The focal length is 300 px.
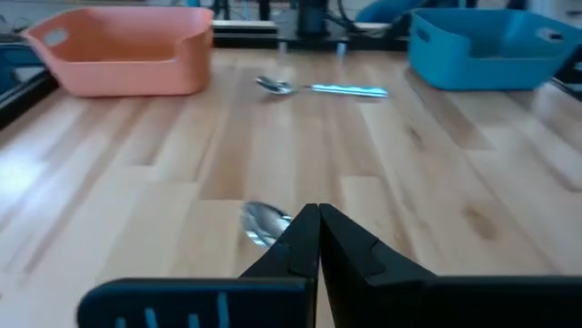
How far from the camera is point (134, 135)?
1.050 ft

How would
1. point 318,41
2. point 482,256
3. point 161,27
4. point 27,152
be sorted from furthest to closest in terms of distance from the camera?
point 318,41 → point 161,27 → point 27,152 → point 482,256

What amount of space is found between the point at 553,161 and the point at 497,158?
56 millimetres

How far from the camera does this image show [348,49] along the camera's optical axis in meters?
0.538

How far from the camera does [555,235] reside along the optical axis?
0.751 ft

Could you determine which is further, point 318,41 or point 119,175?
point 318,41

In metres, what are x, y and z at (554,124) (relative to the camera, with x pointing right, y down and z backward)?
(0.319, -0.052, -0.356)

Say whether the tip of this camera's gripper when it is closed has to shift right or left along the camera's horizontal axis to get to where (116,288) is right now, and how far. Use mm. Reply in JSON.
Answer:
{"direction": "left", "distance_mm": 31}

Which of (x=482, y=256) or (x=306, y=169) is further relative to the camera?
(x=306, y=169)

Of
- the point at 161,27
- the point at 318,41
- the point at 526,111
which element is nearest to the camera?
the point at 526,111

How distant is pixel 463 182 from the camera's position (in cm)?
27.3

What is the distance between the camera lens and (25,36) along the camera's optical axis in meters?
0.328

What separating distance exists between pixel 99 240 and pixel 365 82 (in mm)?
377

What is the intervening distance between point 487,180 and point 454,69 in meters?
0.186

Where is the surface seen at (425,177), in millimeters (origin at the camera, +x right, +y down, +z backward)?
(125, 10, -279)

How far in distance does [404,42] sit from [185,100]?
0.400 metres

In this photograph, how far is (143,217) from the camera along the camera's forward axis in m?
0.235

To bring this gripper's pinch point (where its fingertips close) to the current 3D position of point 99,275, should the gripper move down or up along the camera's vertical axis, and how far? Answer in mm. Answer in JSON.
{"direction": "down", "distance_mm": 54}

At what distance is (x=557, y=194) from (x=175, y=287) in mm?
342

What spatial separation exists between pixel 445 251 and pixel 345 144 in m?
0.143

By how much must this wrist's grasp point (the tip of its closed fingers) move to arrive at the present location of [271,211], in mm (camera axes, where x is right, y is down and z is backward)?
(-27, 16, -117)

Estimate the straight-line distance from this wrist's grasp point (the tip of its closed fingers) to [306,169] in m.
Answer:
0.174

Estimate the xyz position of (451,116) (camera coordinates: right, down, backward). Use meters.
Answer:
(0.197, -0.063, -0.365)

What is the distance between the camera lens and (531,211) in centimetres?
24.7

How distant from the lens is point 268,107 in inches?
14.74

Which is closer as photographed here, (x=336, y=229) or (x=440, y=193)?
(x=336, y=229)

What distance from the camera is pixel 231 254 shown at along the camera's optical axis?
0.691 feet
